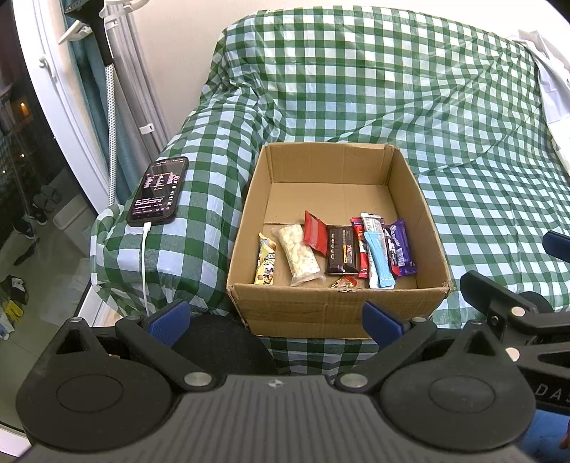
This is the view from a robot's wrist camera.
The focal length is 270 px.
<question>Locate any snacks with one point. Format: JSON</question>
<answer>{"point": [335, 251]}</answer>
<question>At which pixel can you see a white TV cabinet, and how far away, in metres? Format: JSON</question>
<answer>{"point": null, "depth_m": null}</answer>
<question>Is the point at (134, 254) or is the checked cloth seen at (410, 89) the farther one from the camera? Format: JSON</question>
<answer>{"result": "checked cloth seen at (410, 89)"}</answer>
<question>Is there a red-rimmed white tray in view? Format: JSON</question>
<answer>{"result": false}</answer>
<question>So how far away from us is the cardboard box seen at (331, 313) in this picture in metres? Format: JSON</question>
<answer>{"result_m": 0.332}</answer>
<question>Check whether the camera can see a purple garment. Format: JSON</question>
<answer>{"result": false}</answer>
